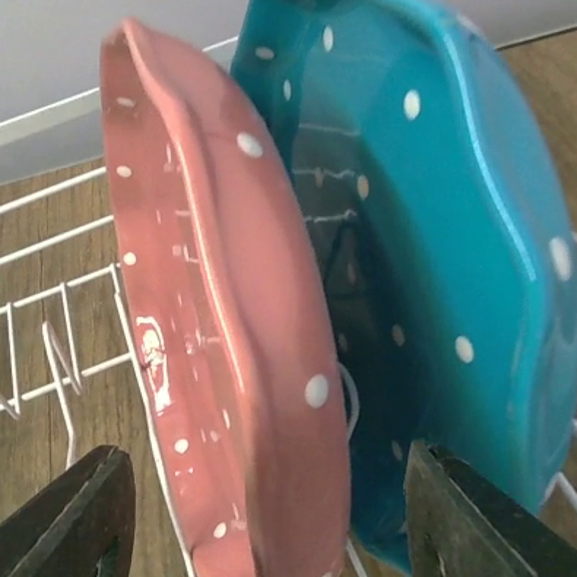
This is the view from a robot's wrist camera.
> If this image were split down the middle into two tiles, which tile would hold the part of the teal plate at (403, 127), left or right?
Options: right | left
right
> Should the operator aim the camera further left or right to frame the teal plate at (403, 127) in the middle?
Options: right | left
right
